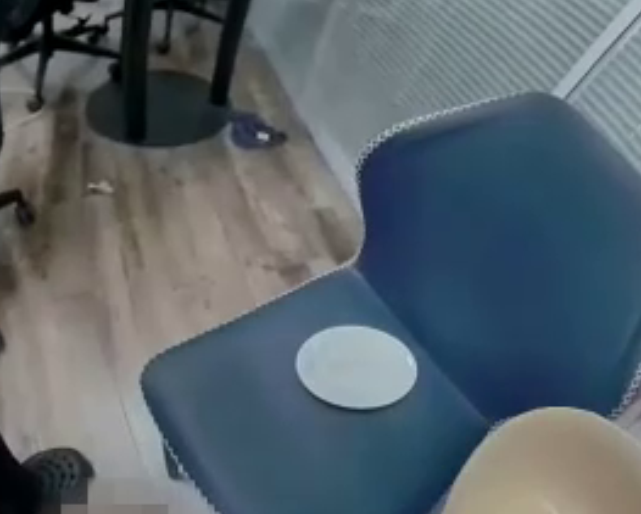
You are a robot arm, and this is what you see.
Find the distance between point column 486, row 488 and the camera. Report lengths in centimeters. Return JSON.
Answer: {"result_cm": 10.8}
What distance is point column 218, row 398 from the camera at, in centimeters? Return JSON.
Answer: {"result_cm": 46.7}
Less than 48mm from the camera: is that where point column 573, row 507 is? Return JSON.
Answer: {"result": false}
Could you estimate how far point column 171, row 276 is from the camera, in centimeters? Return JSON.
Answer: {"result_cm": 110.3}
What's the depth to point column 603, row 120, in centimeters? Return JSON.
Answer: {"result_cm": 64.4}
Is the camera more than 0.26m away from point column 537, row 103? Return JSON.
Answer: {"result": true}
